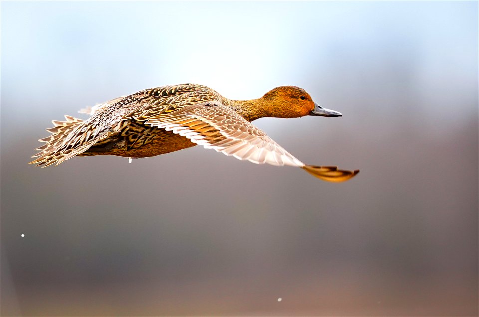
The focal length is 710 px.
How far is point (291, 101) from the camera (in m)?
1.41
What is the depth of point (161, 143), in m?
1.22
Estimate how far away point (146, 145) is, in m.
1.20
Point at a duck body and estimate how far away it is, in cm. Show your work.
Position in the image: (185, 126)
Endpoints: (48, 129), (340, 114)
Size in the image = sqrt((340 - 48)^2 + (129 - 114)^2) = 292 px
Actual size: about 49.0 cm
Distance = focal length * actual size / size in the image = 710 * 49.0 / 292 = 119.1 cm
